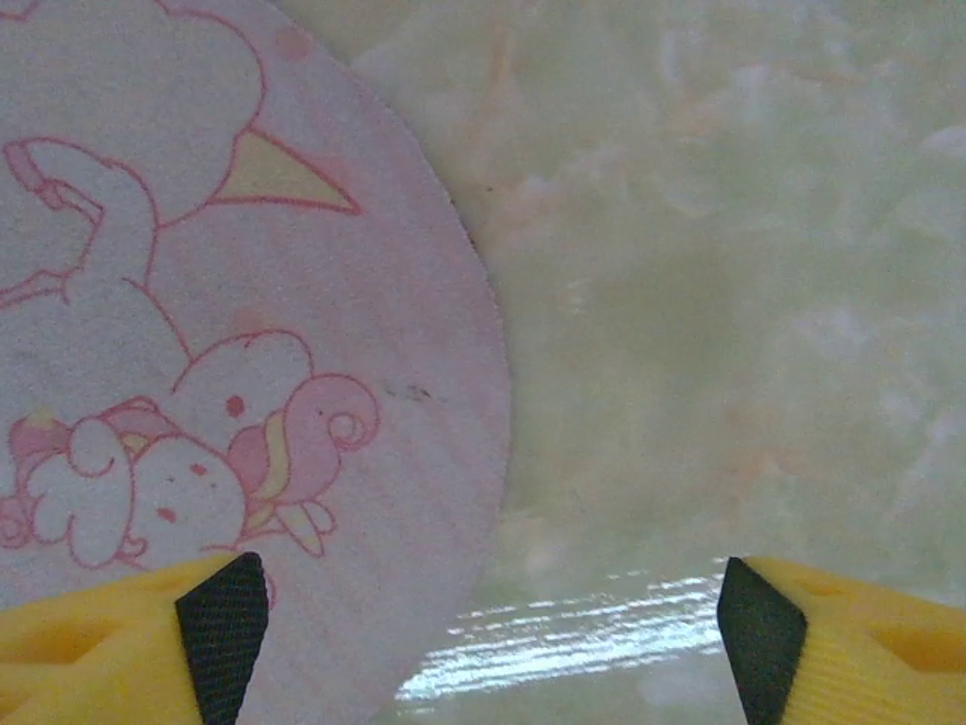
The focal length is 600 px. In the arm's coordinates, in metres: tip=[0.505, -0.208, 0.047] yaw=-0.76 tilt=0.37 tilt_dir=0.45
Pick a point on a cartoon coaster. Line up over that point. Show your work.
Cartoon coaster: pixel (252, 358)
Spot straight below the gripper: (472, 485)
Error right in the image ≈ -0.042 m
Error up in the image ≈ 0.028 m
Image right, in the arm's axes = (cos(yaw), sin(yaw)) = (cos(-0.76), sin(-0.76)) = (0.725, -0.689)
Image up, in the arm's axes = (-sin(yaw), cos(yaw)) = (0.689, 0.725)
Move = error right × image right + error up × image up = -0.042 × (0.725, -0.689) + 0.028 × (0.689, 0.725) = (-0.011, 0.049) m
Target = tip + move = (0.505, -0.208) + (-0.011, 0.049) = (0.494, -0.159) m
Length of the move = √((-0.011)² + 0.049²) = 0.050 m
Already lined up (within 0.02 m)? 0.050 ≥ 0.02, so no
